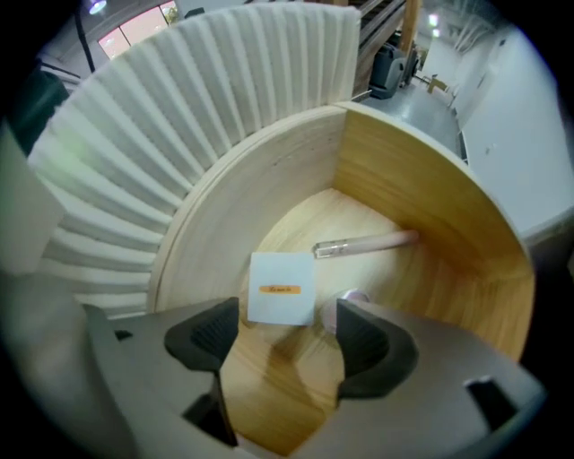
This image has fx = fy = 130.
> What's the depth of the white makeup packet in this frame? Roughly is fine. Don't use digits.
thirteen centimetres
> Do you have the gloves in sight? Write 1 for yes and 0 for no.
0
